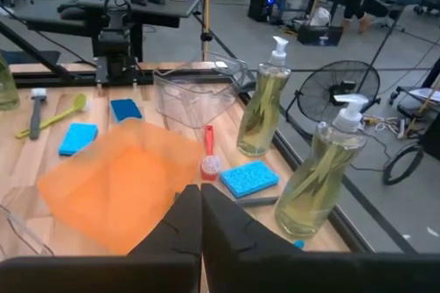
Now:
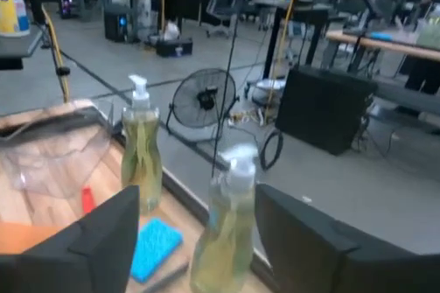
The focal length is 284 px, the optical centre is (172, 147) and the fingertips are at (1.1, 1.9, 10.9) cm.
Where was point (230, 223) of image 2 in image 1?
[327, 162]
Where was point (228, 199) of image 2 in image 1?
[330, 139]
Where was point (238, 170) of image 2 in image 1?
[346, 115]
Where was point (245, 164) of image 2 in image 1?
[353, 111]
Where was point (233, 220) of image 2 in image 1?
[330, 159]
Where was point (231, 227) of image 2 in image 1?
[327, 169]
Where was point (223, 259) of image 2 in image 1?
[310, 199]
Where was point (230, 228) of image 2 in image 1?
[326, 170]
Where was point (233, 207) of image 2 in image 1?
[333, 144]
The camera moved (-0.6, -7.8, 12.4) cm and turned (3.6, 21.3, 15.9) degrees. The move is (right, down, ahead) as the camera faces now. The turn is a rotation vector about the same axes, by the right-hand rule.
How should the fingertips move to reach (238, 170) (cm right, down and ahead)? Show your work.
Same point in image 1: (346, 115)
Lens distortion: small
Corrected for the turn = (346, 115) rotated by (-3.6, -21.3, -15.9) degrees = (213, 109)
Shift in y = 109 - 170 = -61 px
Pixels from centre = 109 - 147 = -38 px
Depth = (focal length · move down - pixels from centre · move ahead) / shift = (284 · (-7.8) - (-38) · 12.4) / (-61) = (-2215.2 - (-471.2)) / (-61) = -1744 / (-61) = 28.6 cm
Right of the camera = (x - centre x) · depth / focal length = (238 - 172) · 28.6 / 284 = 6.6 cm
Down from the camera = (y - centre y) · depth / focal length = (170 - 147) · 28.6 / 284 = 2.3 cm
Offset = (right, down, depth) - fingertips = (6.6, 2.3, 28.6) - (1.1, 1.9, 10.9) = (5.5, 0.4, 17.7) cm
Would the fingertips close on that exact spot? no
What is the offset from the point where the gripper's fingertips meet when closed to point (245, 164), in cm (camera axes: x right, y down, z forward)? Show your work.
Same point in image 1: (353, 111)
Lens distortion: small
Corrected for the turn = (353, 111) rotated by (-3.6, -21.3, -15.9) degrees = (217, 105)
Shift in y = 105 - 164 = -59 px
Pixels from centre = 105 - 147 = -42 px
Depth = (focal length · move down - pixels from centre · move ahead) / shift = (284 · (-7.8) - (-42) · 12.4) / (-59) = (-2215.2 - (-520.8)) / (-59) = -1694.4 / (-59) = 28.7 cm
Right of the camera = (x - centre x) · depth / focal length = (245 - 172) · 28.7 / 284 = 7.4 cm
Down from the camera = (y - centre y) · depth / focal length = (164 - 147) · 28.7 / 284 = 1.7 cm
Offset = (right, down, depth) - fingertips = (7.4, 1.7, 28.7) - (1.1, 1.9, 10.9) = (6.3, -0.2, 17.8) cm
Would the fingertips close on that exact spot? no
